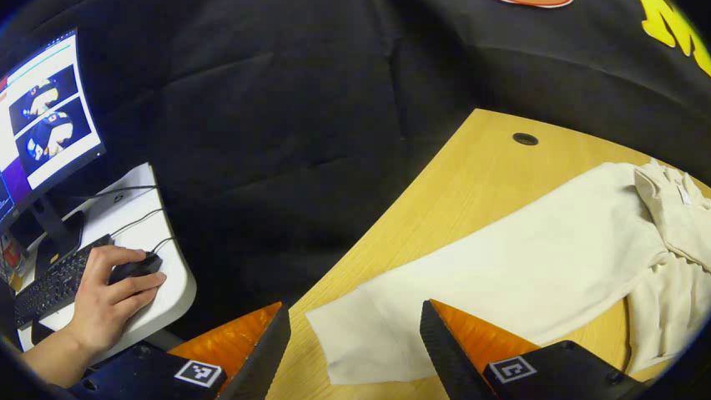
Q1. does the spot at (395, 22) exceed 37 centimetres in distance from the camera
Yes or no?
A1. Yes.

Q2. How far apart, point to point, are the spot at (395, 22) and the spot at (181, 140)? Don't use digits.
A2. Sixty-three centimetres.

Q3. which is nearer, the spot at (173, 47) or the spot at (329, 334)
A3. The spot at (329, 334).

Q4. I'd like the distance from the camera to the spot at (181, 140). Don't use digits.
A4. Fifty-two centimetres.

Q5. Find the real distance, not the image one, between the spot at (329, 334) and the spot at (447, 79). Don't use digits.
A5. Sixty-seven centimetres.

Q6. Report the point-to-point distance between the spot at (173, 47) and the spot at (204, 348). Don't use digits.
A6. Sixty-six centimetres.

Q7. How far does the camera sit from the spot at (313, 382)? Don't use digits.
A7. Sixteen centimetres.

